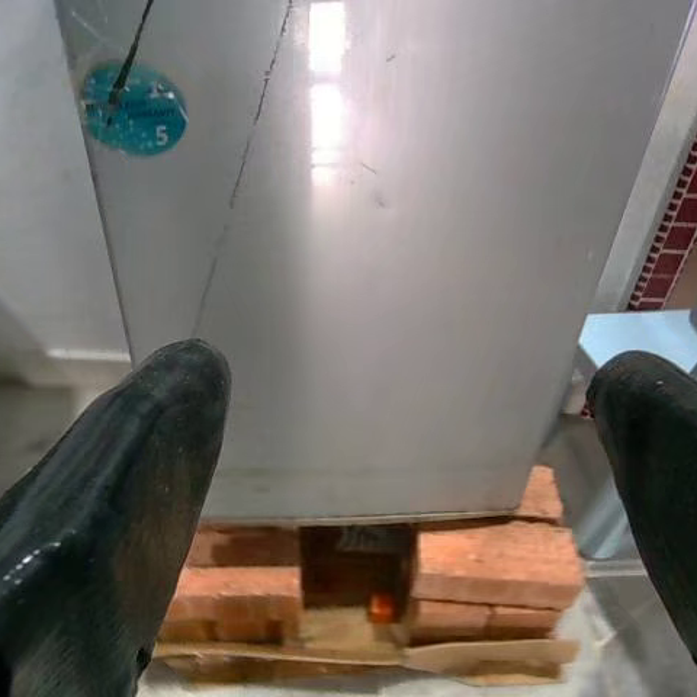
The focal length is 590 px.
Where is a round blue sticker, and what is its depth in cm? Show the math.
Location: (134, 109)
Endpoints: (82, 102), (186, 117)
Apparent size = √((186 − 82)² + (117 − 102)²) = 105 px
Physical size ≈ 7.0 cm
Distance from the camera = focal length × physical size / apparent size = 590 × 7.0 / 105 = 39.3 cm
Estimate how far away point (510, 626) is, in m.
0.773
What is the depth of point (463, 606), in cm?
75.3
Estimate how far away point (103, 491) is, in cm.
6.2
